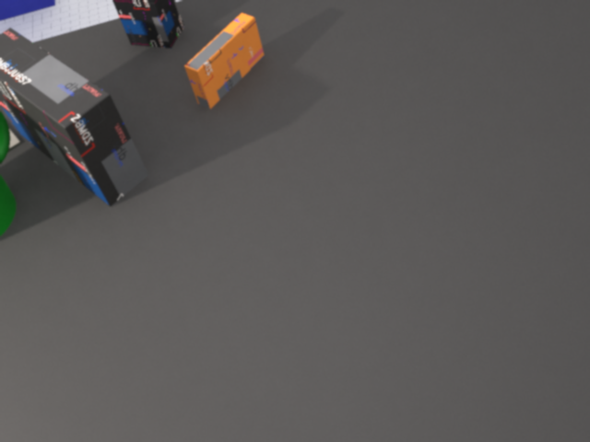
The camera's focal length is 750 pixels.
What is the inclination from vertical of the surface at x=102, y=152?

0°

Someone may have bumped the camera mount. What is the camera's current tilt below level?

52°

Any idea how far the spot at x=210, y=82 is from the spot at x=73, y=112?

0.148 meters

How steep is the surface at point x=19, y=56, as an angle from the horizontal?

0°

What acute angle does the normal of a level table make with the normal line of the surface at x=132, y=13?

90°

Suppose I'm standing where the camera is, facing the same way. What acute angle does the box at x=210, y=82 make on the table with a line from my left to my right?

53°

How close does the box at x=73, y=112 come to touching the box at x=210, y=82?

0.086 meters

